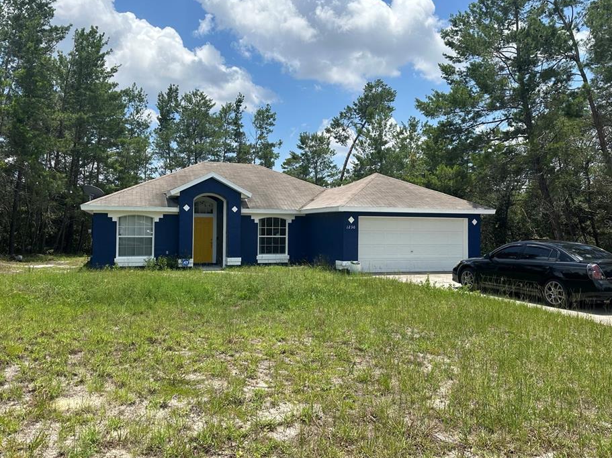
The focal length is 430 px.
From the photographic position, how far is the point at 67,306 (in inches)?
315

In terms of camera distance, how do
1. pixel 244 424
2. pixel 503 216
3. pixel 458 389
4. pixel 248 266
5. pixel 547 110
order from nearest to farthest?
pixel 244 424 < pixel 458 389 < pixel 248 266 < pixel 547 110 < pixel 503 216

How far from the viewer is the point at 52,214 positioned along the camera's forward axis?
27.9 metres

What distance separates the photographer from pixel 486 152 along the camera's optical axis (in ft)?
71.4

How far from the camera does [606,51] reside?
1812 centimetres

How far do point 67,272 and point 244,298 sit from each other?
7600 millimetres

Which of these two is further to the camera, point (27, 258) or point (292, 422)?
point (27, 258)

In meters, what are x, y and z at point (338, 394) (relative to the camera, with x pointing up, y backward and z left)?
(-1.66, -4.32, -0.32)

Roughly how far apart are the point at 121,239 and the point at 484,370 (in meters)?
14.9

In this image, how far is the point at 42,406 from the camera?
3.90 meters

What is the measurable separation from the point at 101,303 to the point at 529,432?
7651 millimetres

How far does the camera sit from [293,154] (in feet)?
138

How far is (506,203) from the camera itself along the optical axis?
24.8 m

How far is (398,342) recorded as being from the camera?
20.4ft

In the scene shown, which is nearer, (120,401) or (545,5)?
(120,401)

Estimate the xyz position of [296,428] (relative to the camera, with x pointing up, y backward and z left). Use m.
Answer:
(-1.68, -3.65, 0.08)

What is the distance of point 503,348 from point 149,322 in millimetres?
5368

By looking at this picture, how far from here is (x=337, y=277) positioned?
13420 millimetres

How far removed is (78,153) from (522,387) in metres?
30.4

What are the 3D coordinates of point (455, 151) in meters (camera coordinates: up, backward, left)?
(4.25, -23.40, -8.11)

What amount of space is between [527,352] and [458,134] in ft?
65.2

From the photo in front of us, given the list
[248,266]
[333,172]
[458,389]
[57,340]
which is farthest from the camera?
[333,172]
